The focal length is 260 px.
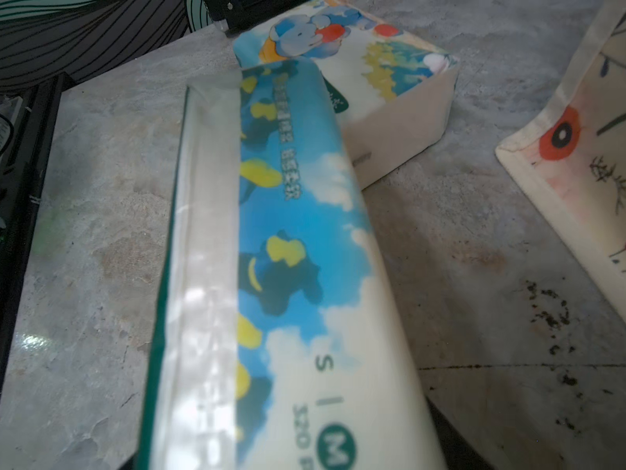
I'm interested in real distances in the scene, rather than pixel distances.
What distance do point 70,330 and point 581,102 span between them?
31.8cm

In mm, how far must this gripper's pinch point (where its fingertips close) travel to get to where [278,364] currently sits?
45

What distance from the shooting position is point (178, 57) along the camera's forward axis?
34.5cm

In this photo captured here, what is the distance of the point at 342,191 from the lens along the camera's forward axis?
0.08m

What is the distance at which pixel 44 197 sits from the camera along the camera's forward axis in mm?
236

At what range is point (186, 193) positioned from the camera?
8.4 centimetres

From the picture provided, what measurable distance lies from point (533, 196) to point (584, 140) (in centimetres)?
3.2

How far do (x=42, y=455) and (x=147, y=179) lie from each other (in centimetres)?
18.1

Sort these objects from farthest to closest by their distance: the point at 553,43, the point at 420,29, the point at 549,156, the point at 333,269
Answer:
the point at 420,29 > the point at 553,43 > the point at 549,156 > the point at 333,269

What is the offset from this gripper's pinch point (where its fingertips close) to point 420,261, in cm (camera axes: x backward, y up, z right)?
(-5.5, 3.6, 6.4)

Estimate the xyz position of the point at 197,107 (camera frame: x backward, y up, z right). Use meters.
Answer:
(-0.105, 0.048, -0.047)

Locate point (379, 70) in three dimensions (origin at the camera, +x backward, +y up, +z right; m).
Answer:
(-0.156, 0.090, 0.038)

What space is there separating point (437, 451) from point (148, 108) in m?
0.36

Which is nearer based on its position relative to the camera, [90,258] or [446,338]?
[446,338]

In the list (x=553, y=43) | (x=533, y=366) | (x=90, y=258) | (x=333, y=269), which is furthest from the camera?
(x=553, y=43)

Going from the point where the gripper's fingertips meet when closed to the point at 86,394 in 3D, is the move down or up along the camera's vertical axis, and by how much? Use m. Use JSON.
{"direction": "down", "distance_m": 0.033}

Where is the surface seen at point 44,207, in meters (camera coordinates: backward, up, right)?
(-0.229, 0.024, -0.249)

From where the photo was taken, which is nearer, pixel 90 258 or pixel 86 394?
pixel 86 394

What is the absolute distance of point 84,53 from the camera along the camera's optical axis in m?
0.37

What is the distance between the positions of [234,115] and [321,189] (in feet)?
0.16

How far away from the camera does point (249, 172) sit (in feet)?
0.28

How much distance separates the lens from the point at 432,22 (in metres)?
0.27

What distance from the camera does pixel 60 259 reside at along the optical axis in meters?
0.19

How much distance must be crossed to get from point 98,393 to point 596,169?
0.28 m

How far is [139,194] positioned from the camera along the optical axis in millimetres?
217

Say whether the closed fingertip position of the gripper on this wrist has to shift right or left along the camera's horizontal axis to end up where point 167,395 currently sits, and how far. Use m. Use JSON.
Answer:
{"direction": "left", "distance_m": 0.027}

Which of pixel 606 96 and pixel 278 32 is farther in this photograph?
pixel 278 32
